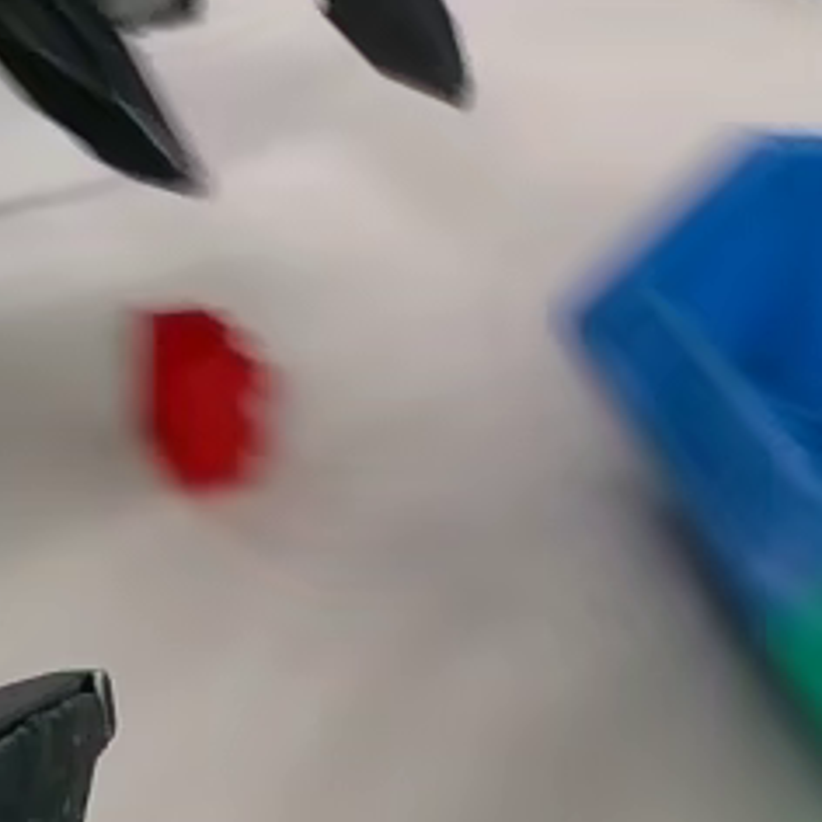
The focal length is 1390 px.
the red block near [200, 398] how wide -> Roughly 0.030 m.
